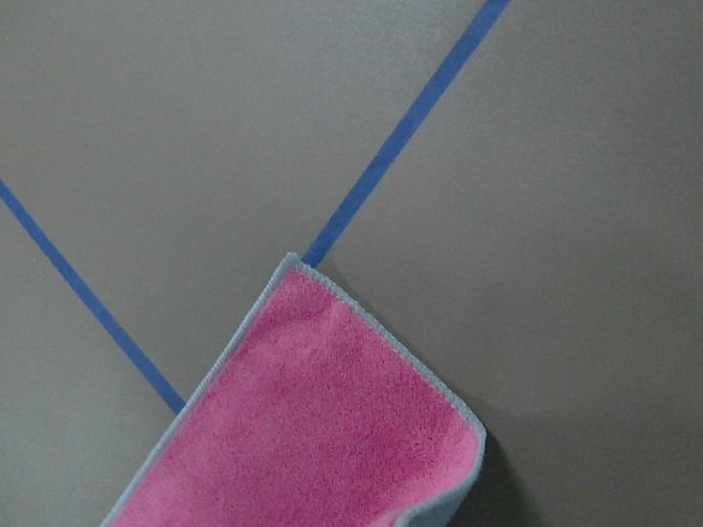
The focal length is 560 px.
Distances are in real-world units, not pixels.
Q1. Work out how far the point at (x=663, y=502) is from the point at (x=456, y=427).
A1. Roughly 8.8 cm.

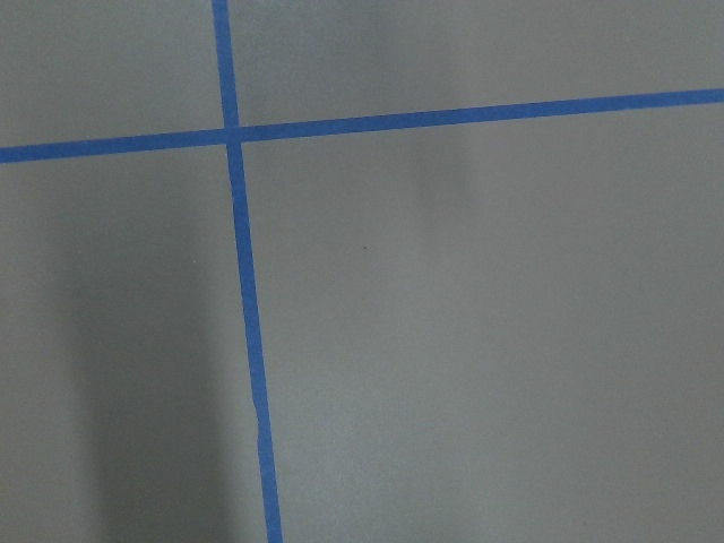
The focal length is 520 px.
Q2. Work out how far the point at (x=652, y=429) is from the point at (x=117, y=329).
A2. Roughly 39.0 cm.

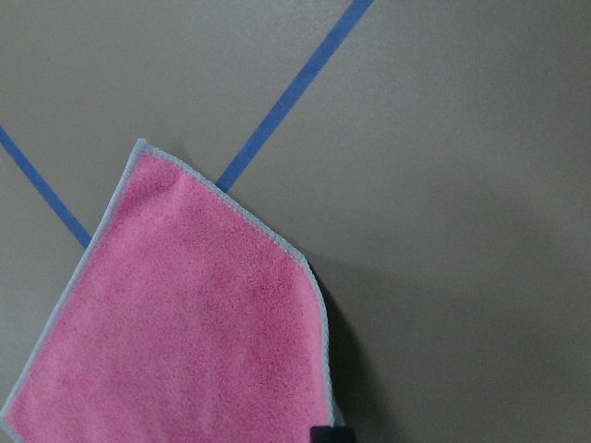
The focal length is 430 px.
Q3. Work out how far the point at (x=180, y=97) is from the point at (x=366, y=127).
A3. Roughly 13.0 cm.

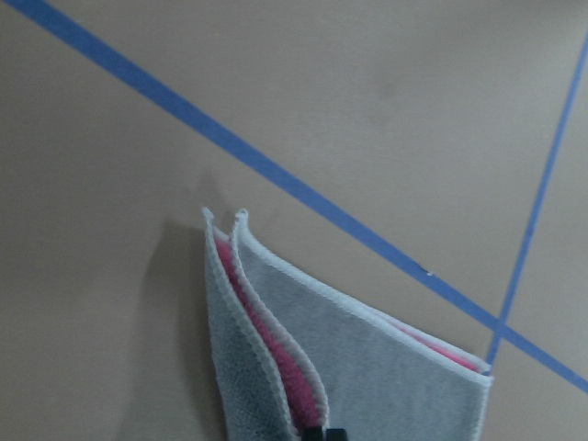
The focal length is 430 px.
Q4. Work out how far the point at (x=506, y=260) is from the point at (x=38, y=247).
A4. Roughly 31.4 cm.

